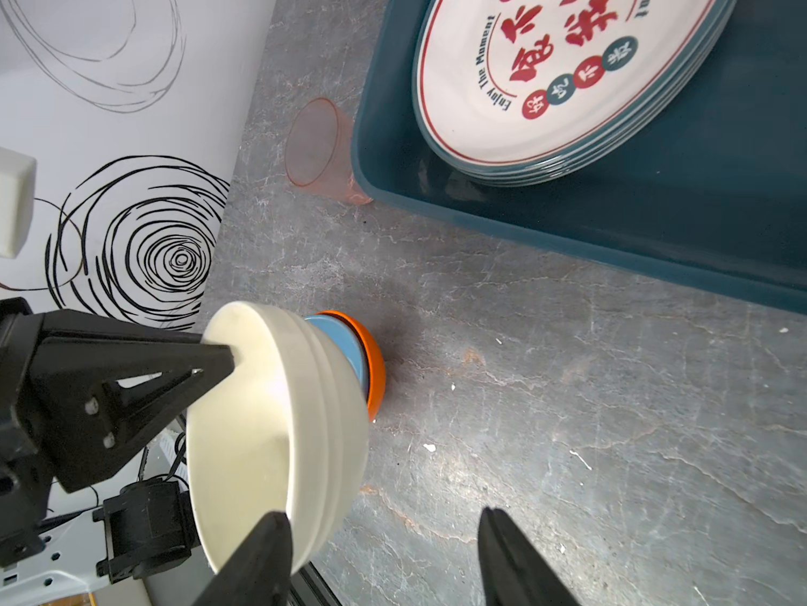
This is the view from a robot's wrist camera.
Estimate the left/right move needed to align the gripper with the dark teal rectangular plastic bin at [750, 200]. (Unit: cm) A rough figure will do.
Answer: 20 cm to the right
What's the depth to the dark teal rectangular plastic bin at [750, 200]? (Unit: cm) A rough figure will do.
Answer: 19 cm
wrist cam says up or down from the gripper axis for the dark teal rectangular plastic bin at [750, 200]?
Answer: Up
